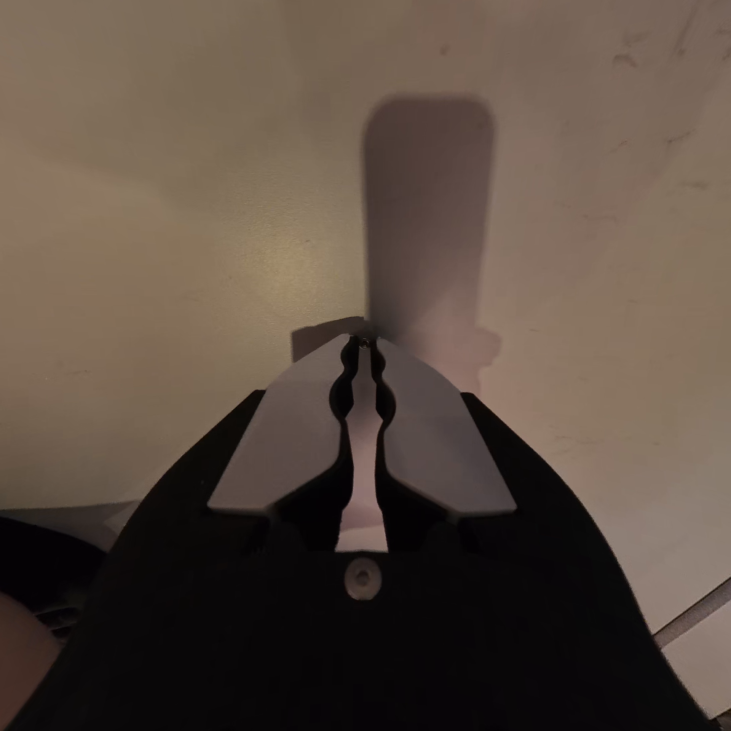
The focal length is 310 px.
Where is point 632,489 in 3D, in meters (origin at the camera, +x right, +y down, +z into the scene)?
(0.162, 0.075, 0.187)

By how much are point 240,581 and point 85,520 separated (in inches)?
8.00

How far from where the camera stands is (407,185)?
11.9 centimetres

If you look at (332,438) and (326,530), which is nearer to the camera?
(332,438)

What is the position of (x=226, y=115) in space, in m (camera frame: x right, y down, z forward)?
(-0.049, -0.089, 0.109)

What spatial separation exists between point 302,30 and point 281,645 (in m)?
0.160

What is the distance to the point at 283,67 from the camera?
0.104 metres

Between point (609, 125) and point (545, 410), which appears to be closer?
point (609, 125)

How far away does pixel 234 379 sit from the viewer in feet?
0.488

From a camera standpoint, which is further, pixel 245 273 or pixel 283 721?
pixel 245 273

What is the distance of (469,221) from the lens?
0.125 metres

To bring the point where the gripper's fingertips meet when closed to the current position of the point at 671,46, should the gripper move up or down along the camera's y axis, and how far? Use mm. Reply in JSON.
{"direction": "up", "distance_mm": 100}

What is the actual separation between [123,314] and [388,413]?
0.414 ft

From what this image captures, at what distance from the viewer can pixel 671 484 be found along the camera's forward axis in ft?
0.612

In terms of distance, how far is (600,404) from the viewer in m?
0.162

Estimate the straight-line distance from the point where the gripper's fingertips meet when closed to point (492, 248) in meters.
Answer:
0.068

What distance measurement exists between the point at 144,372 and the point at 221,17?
0.137m

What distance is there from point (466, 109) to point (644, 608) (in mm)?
355

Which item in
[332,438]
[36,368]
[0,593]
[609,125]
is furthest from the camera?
[0,593]

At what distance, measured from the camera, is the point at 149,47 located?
101 mm

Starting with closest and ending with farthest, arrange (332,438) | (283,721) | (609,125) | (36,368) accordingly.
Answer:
(283,721), (332,438), (609,125), (36,368)

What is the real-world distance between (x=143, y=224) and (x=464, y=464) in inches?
5.69

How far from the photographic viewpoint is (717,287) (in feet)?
0.458

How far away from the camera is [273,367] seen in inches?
5.79

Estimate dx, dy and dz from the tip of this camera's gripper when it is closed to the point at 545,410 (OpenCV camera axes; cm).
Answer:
(9.6, 3.4, 2.0)

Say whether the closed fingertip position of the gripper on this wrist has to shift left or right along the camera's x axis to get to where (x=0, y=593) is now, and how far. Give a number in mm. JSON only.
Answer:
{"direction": "left", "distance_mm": 202}

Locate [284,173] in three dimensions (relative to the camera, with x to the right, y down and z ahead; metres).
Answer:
(-0.031, -0.073, 0.116)
